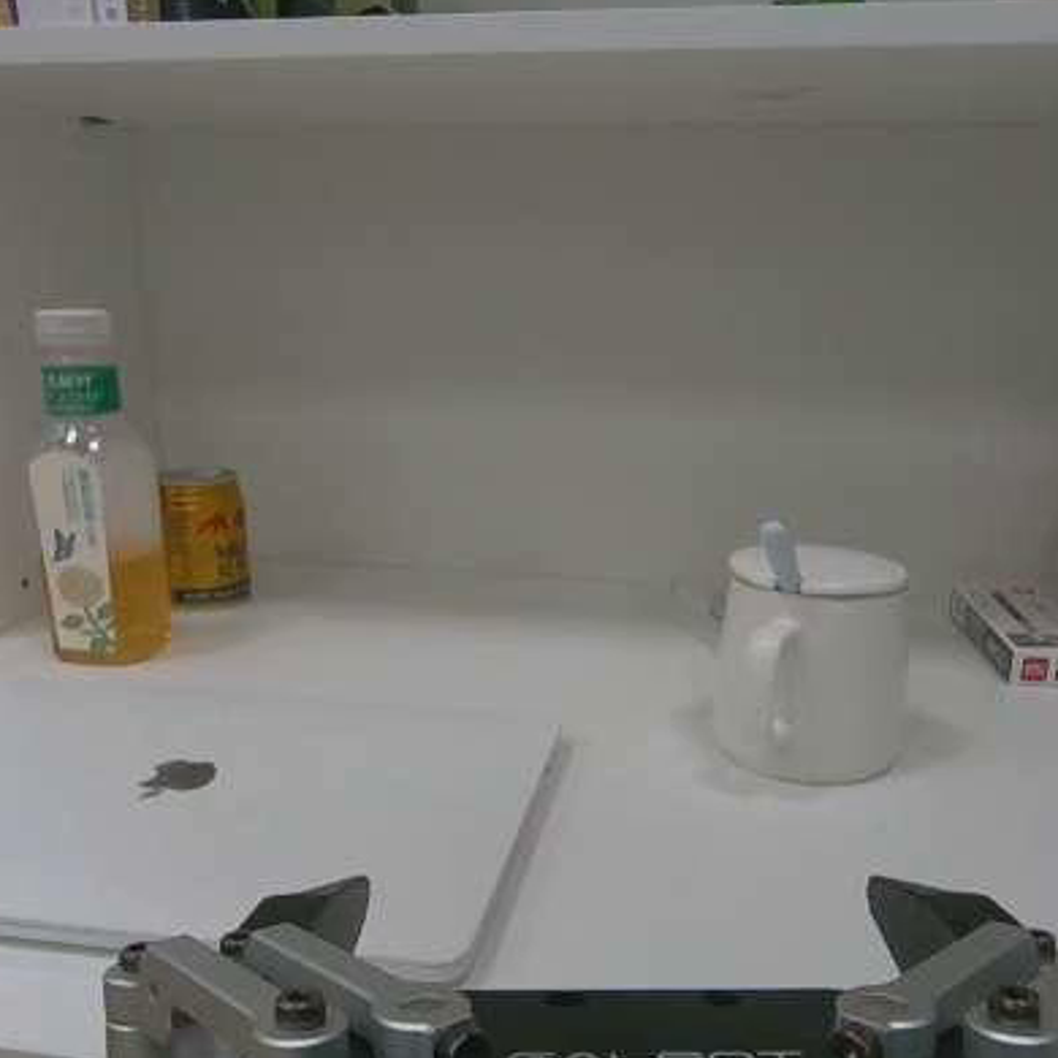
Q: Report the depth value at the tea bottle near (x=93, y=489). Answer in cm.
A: 59.5cm
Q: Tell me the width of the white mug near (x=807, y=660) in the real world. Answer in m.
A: 0.089m
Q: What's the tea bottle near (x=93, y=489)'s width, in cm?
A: 6.9cm
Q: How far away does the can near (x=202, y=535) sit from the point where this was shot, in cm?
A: 71.8cm
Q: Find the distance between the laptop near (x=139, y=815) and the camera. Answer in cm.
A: 43.4cm
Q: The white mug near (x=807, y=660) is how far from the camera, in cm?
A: 47.7cm
